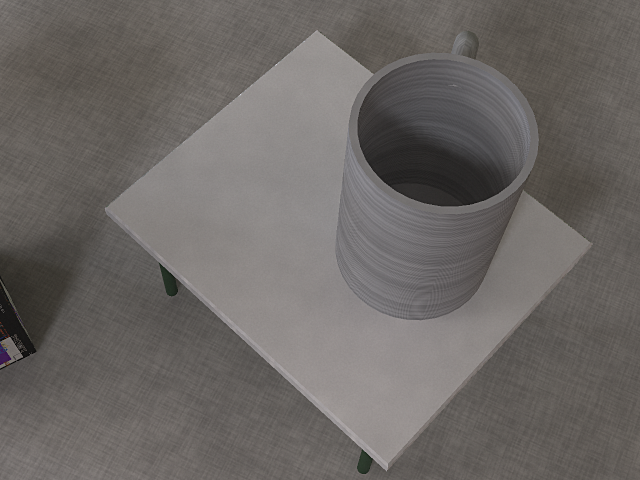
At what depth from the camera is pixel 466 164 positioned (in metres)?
0.435

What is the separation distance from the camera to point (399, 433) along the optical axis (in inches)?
16.42

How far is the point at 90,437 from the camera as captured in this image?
0.503m

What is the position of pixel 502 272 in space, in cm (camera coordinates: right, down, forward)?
(8.1, 1.4, 45.1)

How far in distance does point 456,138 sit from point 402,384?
10.5cm

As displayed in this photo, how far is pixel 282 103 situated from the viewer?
48.7cm

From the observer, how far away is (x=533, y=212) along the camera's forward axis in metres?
0.465

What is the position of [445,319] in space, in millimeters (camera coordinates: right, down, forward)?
(54, 34, 440)

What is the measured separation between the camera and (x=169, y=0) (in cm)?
62.5

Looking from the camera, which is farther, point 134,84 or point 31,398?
point 134,84

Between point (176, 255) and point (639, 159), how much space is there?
288mm

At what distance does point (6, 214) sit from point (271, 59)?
0.178m

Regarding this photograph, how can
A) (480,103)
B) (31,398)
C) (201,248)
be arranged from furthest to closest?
(31,398)
(201,248)
(480,103)

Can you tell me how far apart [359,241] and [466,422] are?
0.511ft

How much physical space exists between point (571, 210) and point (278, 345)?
21.9 centimetres

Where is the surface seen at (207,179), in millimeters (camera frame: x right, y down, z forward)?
(-52, -28, 467)

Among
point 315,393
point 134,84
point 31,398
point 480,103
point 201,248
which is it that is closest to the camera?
point 480,103

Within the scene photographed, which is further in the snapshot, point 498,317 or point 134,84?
point 134,84

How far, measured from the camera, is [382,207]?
364 millimetres

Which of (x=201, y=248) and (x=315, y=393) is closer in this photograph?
(x=315, y=393)

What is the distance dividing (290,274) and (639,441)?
20.4cm

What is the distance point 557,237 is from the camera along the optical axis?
46.0cm

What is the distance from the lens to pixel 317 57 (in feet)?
1.638
